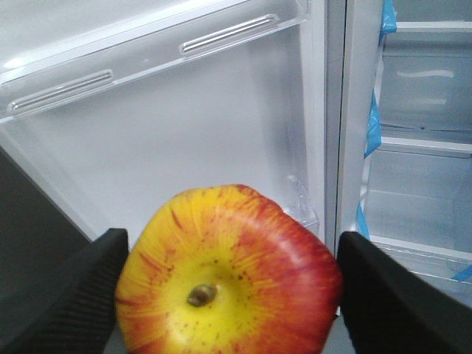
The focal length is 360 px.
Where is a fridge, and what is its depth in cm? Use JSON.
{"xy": [330, 106], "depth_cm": 46.8}
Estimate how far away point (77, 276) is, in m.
0.086
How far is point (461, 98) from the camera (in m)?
1.005
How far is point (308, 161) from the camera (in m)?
0.493
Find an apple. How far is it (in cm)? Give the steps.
Position in the image: (225, 276)
Edge pixels: (123, 269), (338, 269)
Size in the image = 338 - 123 = 215 px
True size ≈ 6.1 cm
Depth = focal length · true size / size in the image = 360 · 6.1 / 215 = 10.2 cm
